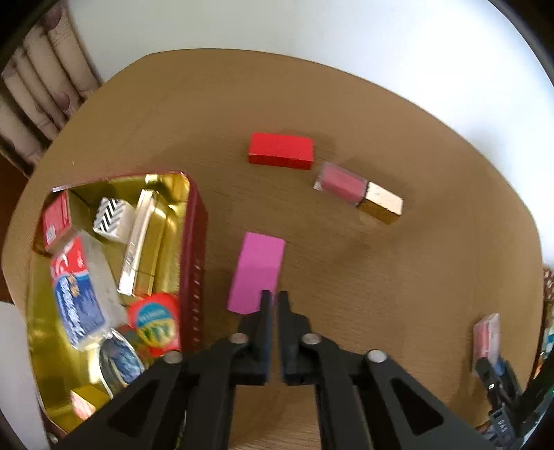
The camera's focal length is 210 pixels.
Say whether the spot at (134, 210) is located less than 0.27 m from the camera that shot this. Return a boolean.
True
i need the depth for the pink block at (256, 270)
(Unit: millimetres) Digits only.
153
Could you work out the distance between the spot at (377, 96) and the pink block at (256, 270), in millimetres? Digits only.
329
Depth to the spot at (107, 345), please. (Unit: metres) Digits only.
0.097
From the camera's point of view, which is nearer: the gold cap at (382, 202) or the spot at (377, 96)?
gold cap at (382, 202)
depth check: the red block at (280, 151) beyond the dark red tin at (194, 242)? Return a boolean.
True
